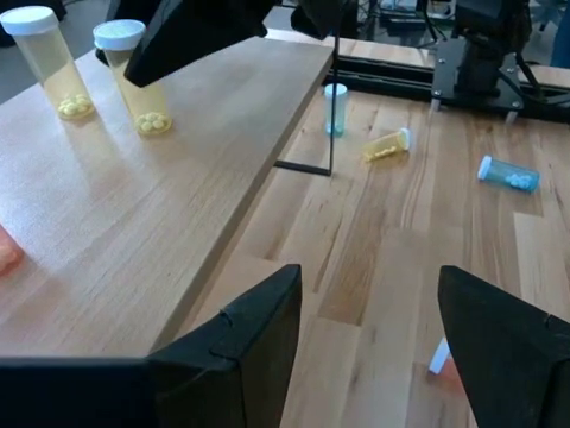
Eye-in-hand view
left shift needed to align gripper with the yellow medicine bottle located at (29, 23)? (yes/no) Yes.
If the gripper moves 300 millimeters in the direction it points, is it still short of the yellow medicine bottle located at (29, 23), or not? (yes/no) No.
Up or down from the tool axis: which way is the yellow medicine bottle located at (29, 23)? Up.
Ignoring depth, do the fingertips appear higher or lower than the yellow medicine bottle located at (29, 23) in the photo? Lower.
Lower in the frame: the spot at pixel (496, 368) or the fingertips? The spot at pixel (496, 368).
